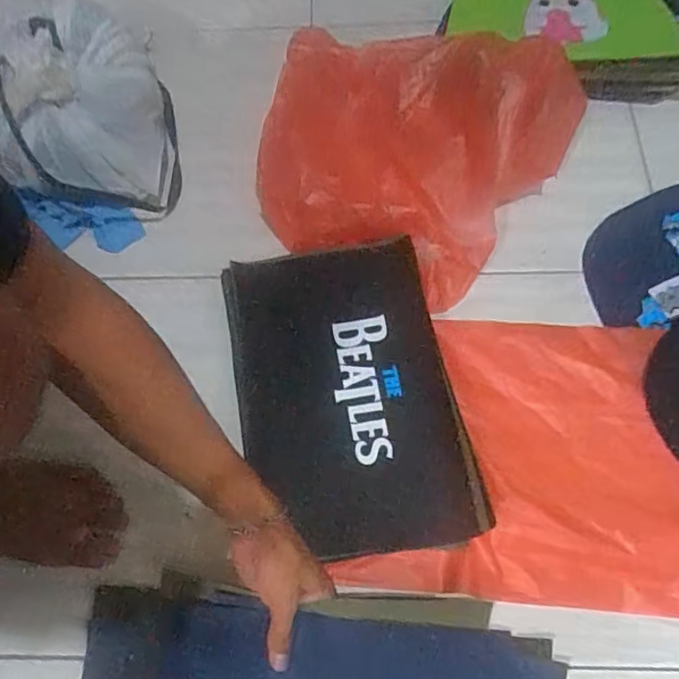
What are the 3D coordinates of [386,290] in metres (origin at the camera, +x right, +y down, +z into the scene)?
(0.051, -0.054, 0.662)

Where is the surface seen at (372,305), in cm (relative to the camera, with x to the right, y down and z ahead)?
(3.6, -3.7, 65.9)

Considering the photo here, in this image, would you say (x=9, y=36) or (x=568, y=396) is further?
(x=9, y=36)

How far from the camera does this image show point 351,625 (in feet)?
1.585

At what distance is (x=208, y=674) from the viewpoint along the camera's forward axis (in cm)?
46.9

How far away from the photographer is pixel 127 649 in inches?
19.36

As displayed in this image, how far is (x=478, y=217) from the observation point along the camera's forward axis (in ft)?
2.141

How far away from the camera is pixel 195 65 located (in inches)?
34.23

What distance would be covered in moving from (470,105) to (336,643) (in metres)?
0.571

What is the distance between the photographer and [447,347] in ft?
2.099

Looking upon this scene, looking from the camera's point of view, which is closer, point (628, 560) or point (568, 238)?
point (628, 560)

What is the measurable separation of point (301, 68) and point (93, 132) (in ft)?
0.841

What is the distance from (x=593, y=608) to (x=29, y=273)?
1.767ft

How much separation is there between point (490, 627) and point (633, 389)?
286 millimetres

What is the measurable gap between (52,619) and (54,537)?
0.245ft

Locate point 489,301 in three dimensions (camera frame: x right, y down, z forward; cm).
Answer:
(16.6, -4.1, 66.4)

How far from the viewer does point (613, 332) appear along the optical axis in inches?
25.37

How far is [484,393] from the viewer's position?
0.614m

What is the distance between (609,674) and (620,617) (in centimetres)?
5.0

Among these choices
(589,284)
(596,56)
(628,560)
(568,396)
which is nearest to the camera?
(628,560)

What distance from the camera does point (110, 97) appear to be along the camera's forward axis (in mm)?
663

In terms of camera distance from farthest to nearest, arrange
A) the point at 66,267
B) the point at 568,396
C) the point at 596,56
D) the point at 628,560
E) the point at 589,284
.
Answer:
the point at 596,56 > the point at 589,284 > the point at 568,396 > the point at 628,560 > the point at 66,267

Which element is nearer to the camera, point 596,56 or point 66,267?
point 66,267
